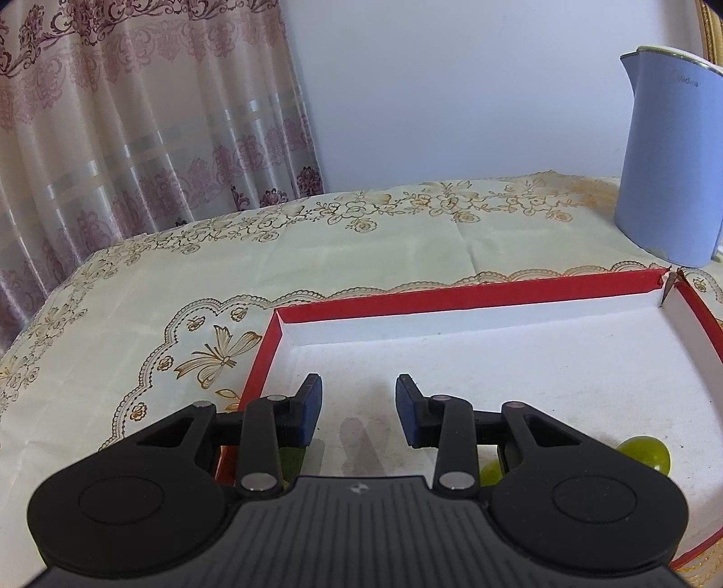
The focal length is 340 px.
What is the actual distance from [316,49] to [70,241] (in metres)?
0.934

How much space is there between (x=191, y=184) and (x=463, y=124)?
0.813 m

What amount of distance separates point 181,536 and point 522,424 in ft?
0.268

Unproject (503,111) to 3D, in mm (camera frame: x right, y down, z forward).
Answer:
(435, -570, 839)

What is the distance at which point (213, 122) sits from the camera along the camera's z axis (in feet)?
2.689

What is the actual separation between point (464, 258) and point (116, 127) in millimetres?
857

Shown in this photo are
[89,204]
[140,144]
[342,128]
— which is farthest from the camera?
[342,128]

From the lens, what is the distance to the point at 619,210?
304 millimetres

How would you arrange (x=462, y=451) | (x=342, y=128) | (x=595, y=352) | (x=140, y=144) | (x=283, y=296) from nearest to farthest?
1. (x=462, y=451)
2. (x=595, y=352)
3. (x=283, y=296)
4. (x=140, y=144)
5. (x=342, y=128)

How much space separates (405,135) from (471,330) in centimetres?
95.1

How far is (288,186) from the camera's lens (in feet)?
3.686

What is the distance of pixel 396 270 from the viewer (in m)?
0.304

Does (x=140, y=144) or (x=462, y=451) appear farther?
(x=140, y=144)

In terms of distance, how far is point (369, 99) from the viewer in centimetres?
95.4

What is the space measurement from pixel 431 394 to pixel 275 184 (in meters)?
1.065

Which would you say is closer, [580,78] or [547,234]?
[547,234]

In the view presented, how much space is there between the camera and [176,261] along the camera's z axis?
0.404 meters

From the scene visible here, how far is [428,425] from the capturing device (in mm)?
93

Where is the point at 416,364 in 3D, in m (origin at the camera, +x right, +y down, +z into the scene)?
(0.037, 0.041, 0.212)

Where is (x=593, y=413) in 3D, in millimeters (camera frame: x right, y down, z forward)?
(137, 66, 155)

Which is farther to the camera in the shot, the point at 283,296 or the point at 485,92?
the point at 485,92

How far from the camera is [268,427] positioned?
0.080 metres

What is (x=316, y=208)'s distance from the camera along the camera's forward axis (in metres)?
0.443
